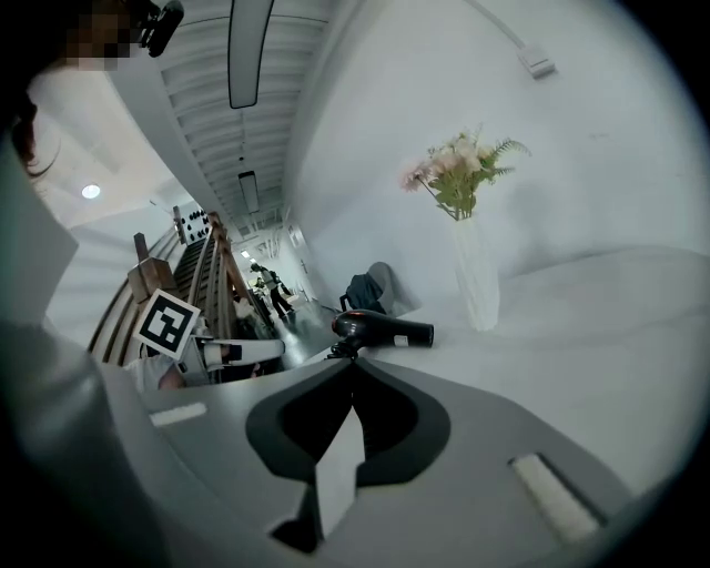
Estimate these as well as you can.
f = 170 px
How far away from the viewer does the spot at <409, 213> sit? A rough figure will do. 3 ft
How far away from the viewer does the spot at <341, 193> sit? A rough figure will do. 4 ft
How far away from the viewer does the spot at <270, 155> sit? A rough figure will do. 6 ft
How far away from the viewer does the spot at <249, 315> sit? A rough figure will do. 6 ft
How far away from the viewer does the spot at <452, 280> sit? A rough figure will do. 3 ft
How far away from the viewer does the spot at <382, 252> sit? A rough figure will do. 4 ft
